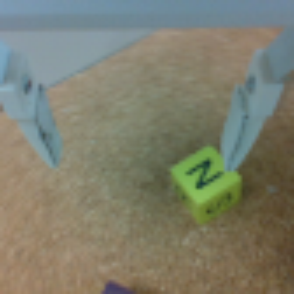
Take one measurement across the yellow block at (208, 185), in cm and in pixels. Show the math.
True size ≈ 4.0 cm
Endpoints: (190, 159), (224, 208)
Apparent size = √((224 − 190)² + (208 − 159)²) = 60 px
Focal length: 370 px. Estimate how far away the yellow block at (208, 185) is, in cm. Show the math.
Depth = focal length × true size ÷ apparent size = 370 × 4.0 ÷ 60 = 24.7 cm
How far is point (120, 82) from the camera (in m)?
0.356
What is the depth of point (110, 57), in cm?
37.9
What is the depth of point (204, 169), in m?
0.247
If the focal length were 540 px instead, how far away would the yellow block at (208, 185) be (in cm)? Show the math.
Depth = focal length × true size ÷ apparent size = 540 × 4.0 ÷ 60 = 36.0 cm
